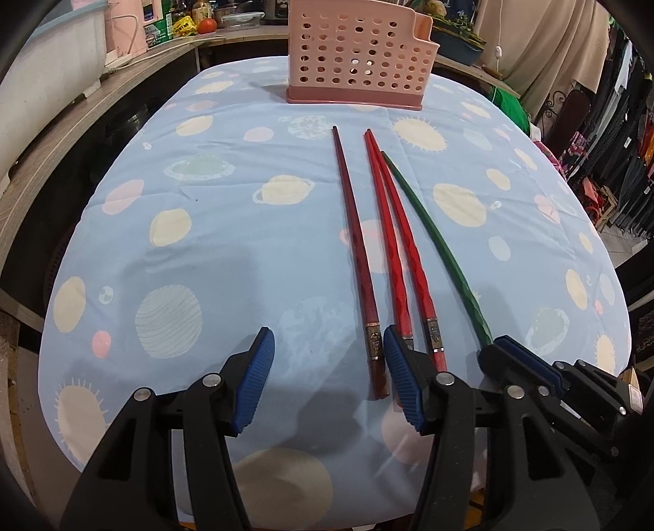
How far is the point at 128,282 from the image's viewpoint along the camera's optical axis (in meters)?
0.130

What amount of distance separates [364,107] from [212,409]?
32.1cm

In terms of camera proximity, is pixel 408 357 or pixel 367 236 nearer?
pixel 408 357

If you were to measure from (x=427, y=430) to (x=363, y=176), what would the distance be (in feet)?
0.596

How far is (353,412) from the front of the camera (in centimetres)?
11.0

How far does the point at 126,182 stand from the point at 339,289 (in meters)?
0.225

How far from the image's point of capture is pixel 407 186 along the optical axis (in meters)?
0.191

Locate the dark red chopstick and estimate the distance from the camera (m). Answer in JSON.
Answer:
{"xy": [357, 253], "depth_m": 0.155}

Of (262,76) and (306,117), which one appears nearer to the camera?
(306,117)

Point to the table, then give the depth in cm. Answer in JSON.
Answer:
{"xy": [229, 229], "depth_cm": 15.8}

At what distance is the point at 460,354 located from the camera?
0.128m

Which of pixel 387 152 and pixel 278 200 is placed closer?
pixel 278 200

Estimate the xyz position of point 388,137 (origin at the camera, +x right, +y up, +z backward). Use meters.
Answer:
(0.063, 0.133, -0.233)

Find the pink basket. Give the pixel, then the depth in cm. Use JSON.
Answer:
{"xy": [356, 57], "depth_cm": 21.3}

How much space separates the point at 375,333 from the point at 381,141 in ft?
0.625

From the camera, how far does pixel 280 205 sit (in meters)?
0.172

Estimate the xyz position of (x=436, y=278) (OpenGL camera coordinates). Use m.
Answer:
(0.070, -0.009, -0.153)

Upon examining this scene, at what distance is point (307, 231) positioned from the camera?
0.532 feet

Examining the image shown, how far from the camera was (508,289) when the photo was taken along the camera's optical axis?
6.05 inches

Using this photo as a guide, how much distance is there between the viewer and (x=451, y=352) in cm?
12.8
